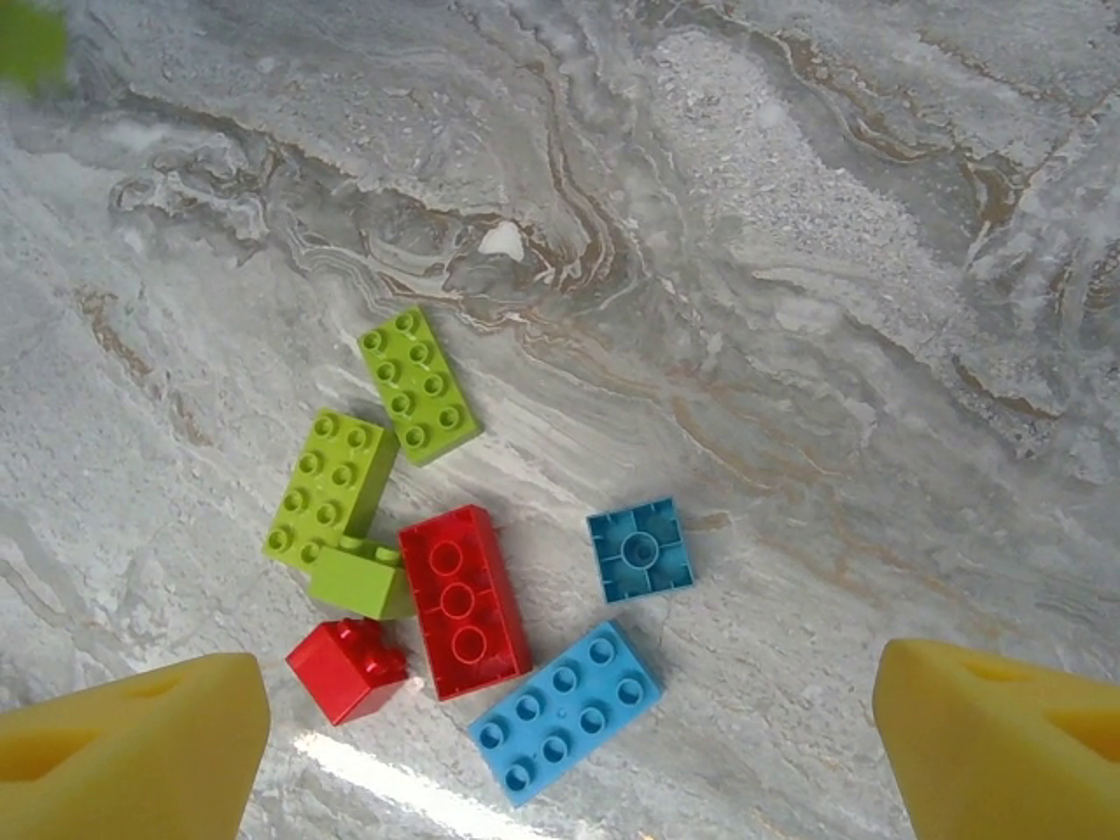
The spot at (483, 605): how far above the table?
0.016 m
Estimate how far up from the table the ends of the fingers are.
0.168 m
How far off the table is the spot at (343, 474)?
0.019 m
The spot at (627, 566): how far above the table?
0.016 m
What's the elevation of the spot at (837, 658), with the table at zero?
0.000 m
